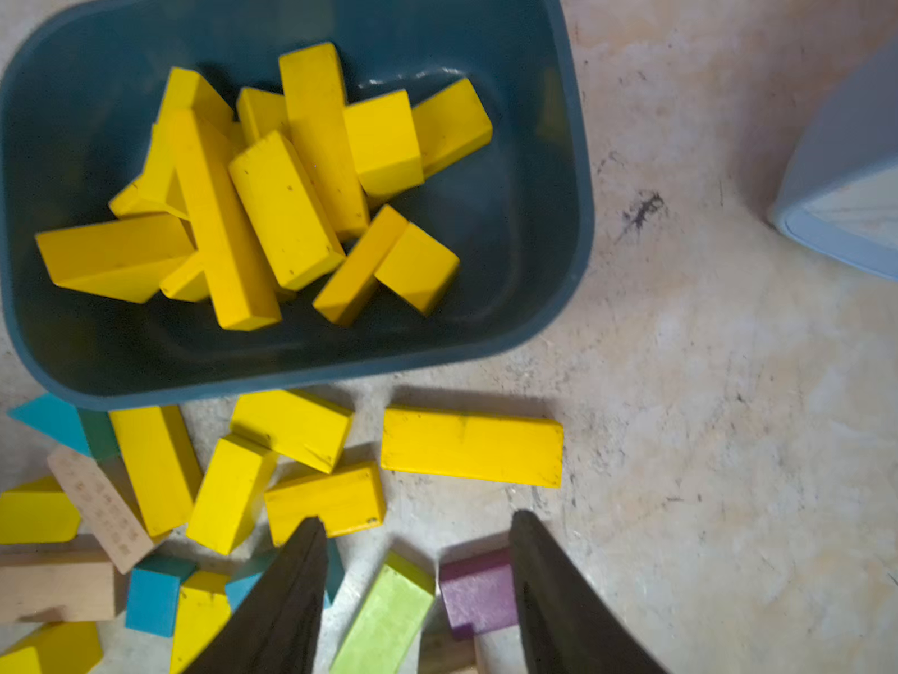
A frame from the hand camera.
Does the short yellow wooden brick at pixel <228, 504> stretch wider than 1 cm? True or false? True
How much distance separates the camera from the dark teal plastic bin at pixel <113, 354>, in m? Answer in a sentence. Looking through the camera, the dark teal plastic bin at pixel <113, 354> is about 0.186 m away.
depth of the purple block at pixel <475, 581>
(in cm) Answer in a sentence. Measured from the camera, the purple block at pixel <475, 581> is 18.8 cm away.
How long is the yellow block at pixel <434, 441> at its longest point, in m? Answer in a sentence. The longest visible dimension of the yellow block at pixel <434, 441> is 0.090 m.
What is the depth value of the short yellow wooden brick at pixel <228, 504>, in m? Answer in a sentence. In camera coordinates, the short yellow wooden brick at pixel <228, 504> has a depth of 0.190 m.
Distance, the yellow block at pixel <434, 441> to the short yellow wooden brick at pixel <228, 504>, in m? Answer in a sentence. The distance separating the yellow block at pixel <434, 441> and the short yellow wooden brick at pixel <228, 504> is roughly 0.108 m.
